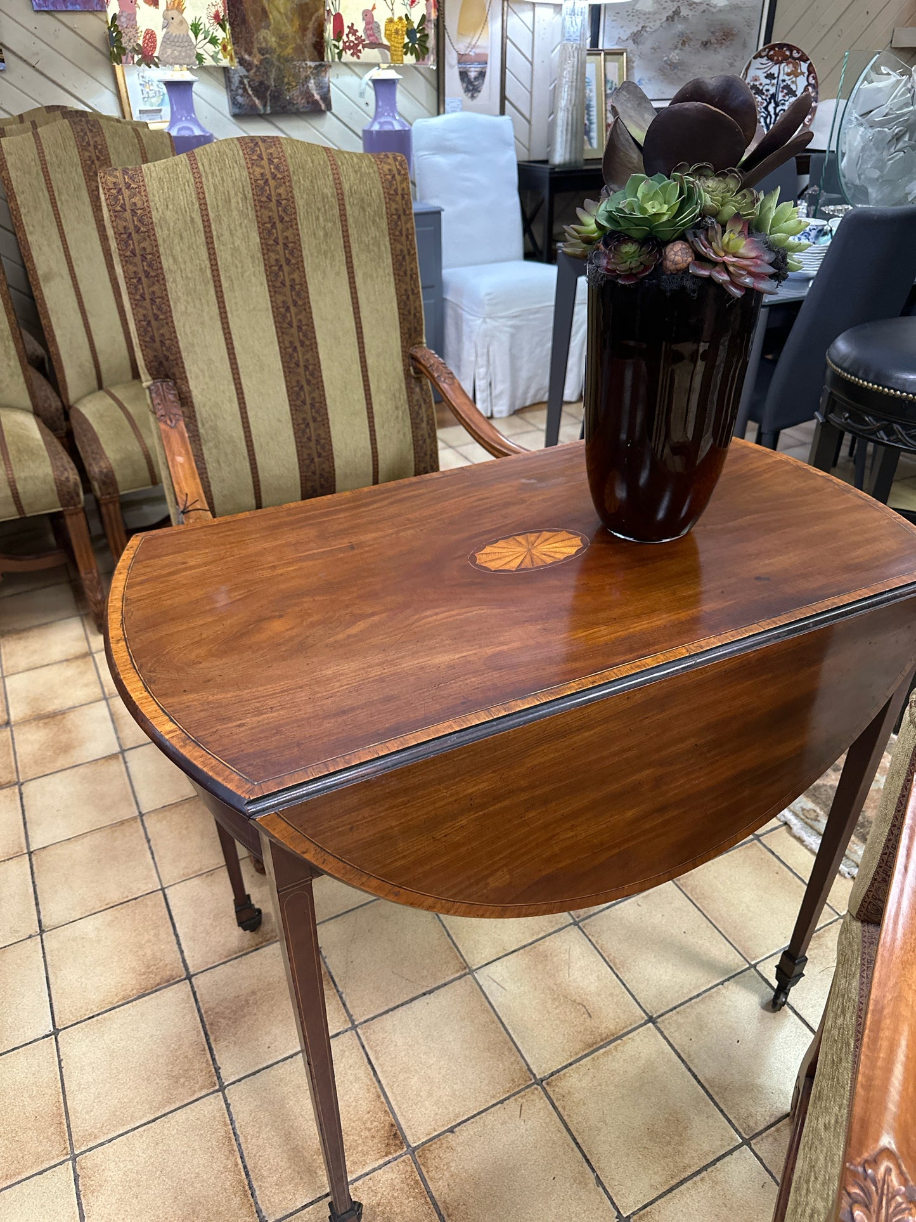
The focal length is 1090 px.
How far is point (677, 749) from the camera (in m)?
1.104
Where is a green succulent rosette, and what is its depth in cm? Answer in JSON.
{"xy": [651, 207], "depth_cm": 104.9}
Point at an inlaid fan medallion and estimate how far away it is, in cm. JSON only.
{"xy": [529, 552], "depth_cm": 126.5}
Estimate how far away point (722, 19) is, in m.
3.808
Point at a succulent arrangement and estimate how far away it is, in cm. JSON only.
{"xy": [695, 191], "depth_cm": 105.0}
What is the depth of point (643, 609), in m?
1.159
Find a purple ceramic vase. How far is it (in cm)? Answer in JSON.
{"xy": [387, 120], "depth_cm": 303.9}
